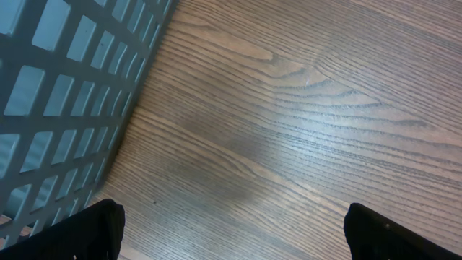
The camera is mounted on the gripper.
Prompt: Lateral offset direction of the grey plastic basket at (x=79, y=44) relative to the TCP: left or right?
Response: Going by the photo, left.

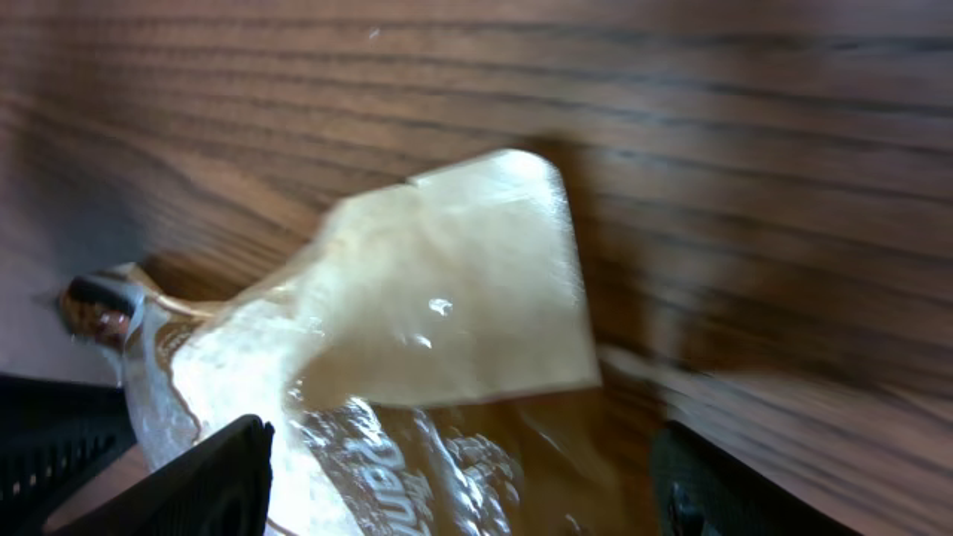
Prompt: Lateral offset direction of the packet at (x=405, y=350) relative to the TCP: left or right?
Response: Going by the photo, left.

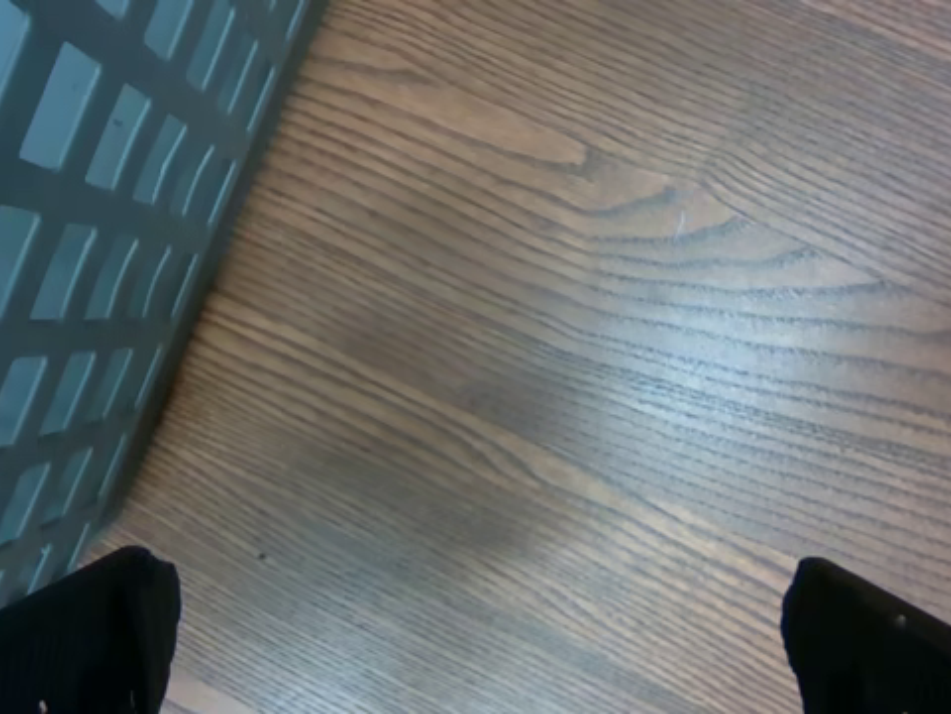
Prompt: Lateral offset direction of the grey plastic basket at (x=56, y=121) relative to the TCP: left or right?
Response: Going by the photo, left.

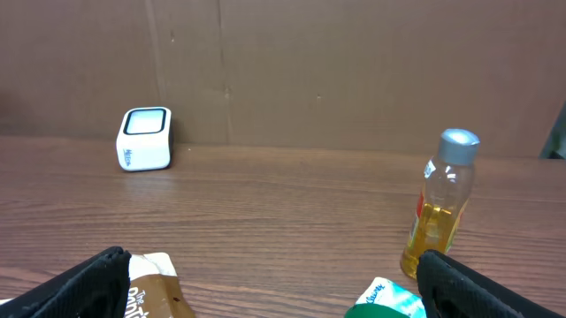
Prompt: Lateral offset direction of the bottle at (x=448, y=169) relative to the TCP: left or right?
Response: Going by the photo, right.

